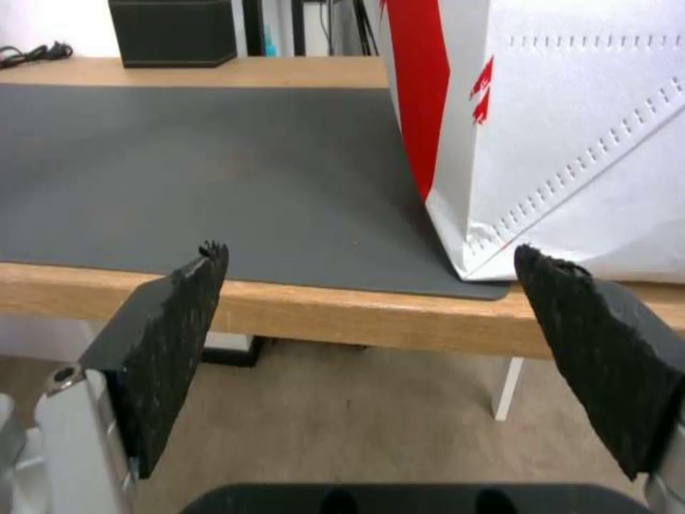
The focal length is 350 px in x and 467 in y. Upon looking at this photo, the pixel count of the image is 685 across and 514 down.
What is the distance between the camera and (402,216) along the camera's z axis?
28.7cm

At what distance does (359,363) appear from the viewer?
1.232 meters

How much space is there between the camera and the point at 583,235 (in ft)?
0.661

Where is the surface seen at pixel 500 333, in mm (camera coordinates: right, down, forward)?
(99, 35, 218)

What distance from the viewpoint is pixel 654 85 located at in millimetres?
169

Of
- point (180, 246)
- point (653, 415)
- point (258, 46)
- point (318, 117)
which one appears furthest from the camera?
point (258, 46)

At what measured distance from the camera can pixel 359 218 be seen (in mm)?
287

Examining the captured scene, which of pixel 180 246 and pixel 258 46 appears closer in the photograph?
pixel 180 246

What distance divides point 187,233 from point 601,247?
286 millimetres

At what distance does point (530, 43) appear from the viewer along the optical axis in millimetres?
169

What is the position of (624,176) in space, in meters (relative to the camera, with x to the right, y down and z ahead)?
(0.152, -0.033, 0.187)

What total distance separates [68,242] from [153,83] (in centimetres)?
42.1

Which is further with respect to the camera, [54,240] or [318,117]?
[318,117]

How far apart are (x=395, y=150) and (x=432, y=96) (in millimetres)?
180

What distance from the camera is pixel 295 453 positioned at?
1023 millimetres

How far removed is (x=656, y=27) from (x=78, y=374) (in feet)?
0.786

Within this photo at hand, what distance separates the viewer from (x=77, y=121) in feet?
1.548

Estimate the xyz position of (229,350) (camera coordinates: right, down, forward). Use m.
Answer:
(-0.396, 0.242, 1.216)

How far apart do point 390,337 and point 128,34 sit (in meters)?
0.762

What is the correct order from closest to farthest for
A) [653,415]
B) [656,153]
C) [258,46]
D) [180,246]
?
[653,415], [656,153], [180,246], [258,46]

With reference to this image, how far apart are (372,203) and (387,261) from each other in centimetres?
6.8

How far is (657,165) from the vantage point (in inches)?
7.20

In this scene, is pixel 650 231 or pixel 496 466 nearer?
pixel 650 231
